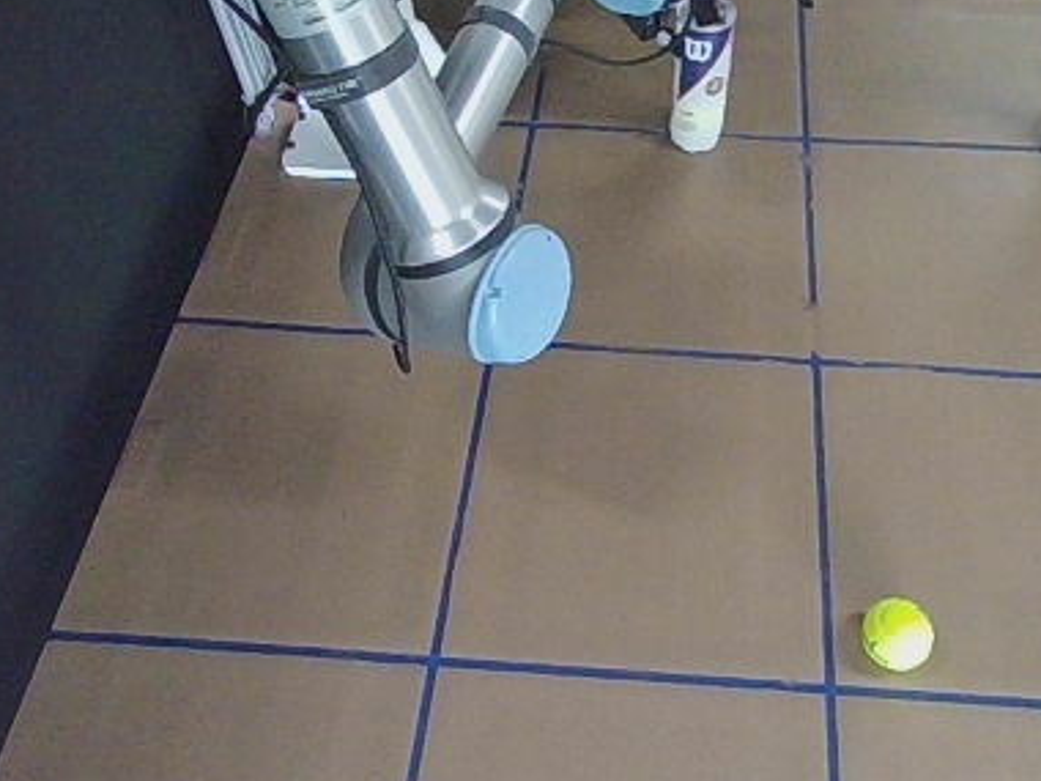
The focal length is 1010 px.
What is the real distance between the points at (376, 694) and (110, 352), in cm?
61.7
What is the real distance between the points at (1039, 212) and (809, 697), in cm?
76.6
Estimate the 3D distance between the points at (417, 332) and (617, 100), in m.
0.769
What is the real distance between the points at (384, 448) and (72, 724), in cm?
40.8
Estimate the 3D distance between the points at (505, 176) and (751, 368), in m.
0.462
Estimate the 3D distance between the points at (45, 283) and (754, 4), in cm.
111.8
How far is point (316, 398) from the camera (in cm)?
120.3
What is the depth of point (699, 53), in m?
1.307
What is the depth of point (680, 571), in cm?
107.8
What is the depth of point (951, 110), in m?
1.500
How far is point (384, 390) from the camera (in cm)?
120.9
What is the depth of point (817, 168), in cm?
142.9
